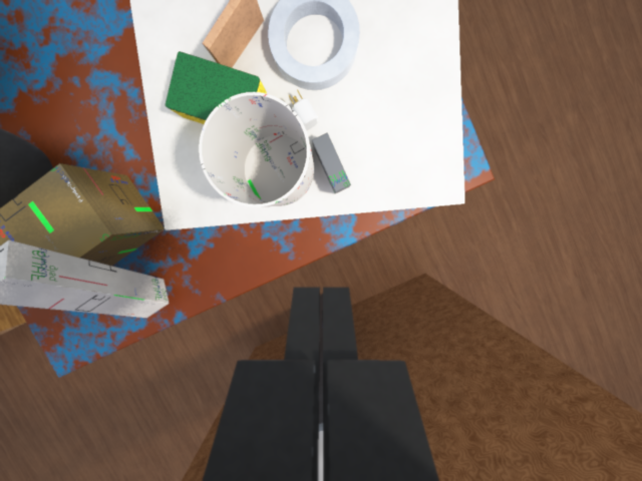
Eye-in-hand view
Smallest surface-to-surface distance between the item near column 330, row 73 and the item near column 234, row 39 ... 1.8 cm
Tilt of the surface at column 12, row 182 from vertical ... 2°
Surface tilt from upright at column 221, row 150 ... 1°
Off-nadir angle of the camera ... 7°
